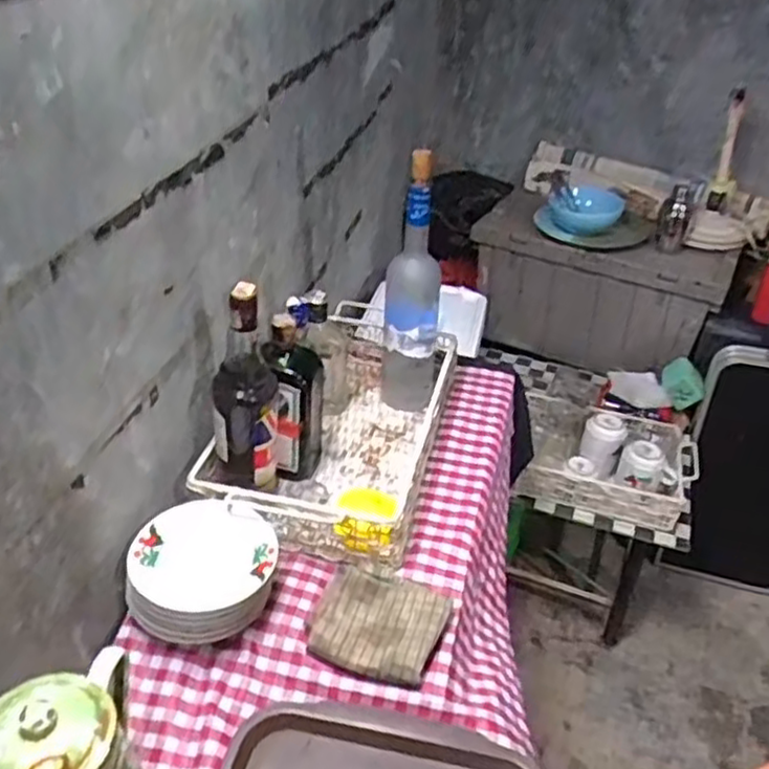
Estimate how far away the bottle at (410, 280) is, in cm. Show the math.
Opposite edges: (418, 149), (407, 411)
Actual span ≈ 34.6 cm
Span in the image = √((418 − 407)² + (411 − 149)²) = 262 px
Focal length ≈ 750 px
Depth = focal length × actual span ÷ span in the image = 750 × 34.6 ÷ 262 = 99.0 cm
